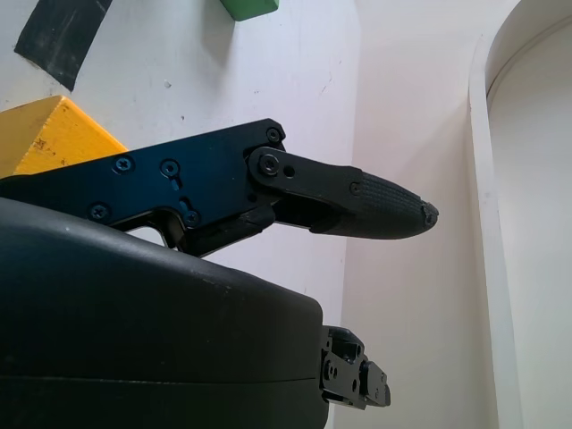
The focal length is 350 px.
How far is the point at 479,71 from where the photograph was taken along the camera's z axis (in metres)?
0.693

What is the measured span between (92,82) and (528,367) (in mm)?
755

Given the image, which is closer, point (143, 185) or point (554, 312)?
point (143, 185)

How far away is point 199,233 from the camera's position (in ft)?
0.279

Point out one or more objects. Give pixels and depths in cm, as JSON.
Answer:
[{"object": "yellow block", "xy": [49, 139], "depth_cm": 12.4}]

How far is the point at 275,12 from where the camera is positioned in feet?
1.395

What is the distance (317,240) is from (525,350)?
43.0cm

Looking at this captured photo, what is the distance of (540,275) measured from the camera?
65.2cm

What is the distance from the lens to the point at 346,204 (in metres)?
0.098

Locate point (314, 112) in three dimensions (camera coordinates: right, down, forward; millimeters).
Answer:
(32, -159, 542)

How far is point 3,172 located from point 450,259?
692 millimetres

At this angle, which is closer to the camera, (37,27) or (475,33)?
(37,27)

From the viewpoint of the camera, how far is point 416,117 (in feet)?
2.560

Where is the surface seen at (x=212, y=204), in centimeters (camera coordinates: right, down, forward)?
(-1.9, -0.3, 8.4)

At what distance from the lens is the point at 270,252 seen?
0.421 m

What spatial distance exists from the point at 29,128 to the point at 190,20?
0.661 feet

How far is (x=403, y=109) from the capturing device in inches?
31.22

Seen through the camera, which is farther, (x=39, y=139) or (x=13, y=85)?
(x=13, y=85)
